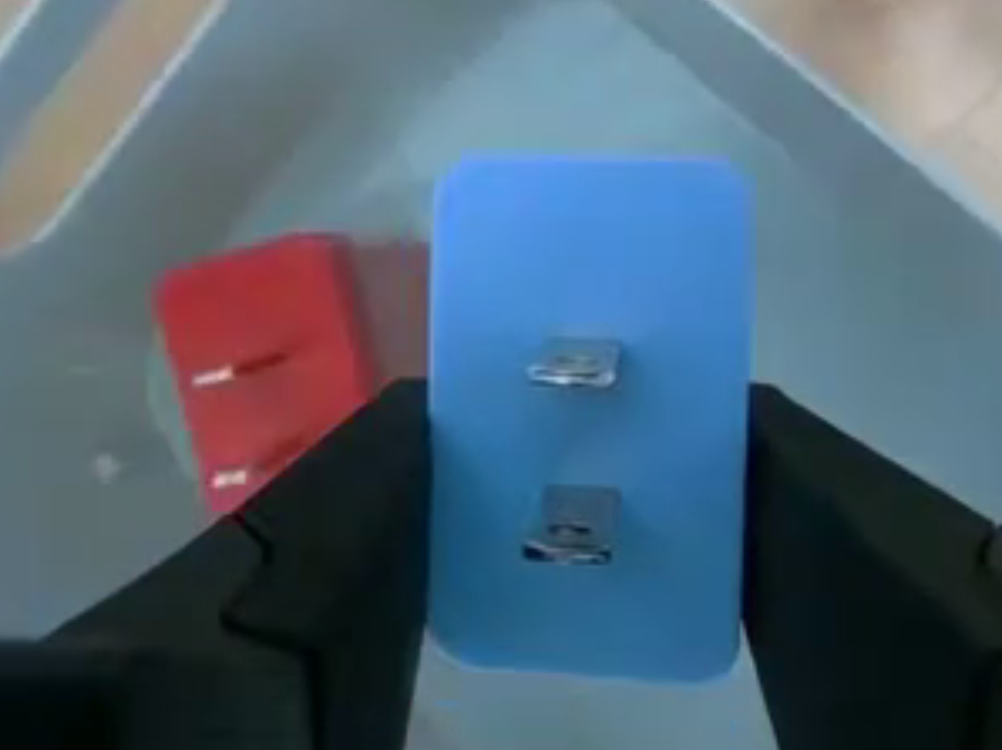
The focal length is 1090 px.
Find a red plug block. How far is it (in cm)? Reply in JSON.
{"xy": [263, 324], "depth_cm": 16.6}
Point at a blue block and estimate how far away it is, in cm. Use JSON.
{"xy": [590, 247], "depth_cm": 9.3}
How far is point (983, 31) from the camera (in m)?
0.185
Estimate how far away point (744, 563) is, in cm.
9.4
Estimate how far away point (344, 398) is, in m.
0.165
